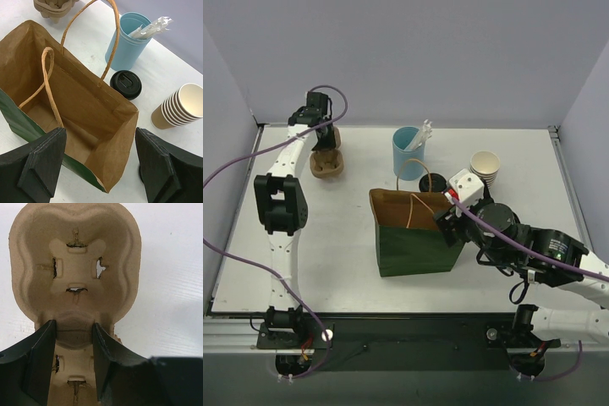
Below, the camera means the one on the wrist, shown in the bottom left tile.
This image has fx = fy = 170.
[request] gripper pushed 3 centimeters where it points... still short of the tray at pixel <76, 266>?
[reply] Yes
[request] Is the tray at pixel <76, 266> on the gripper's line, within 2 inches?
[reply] Yes
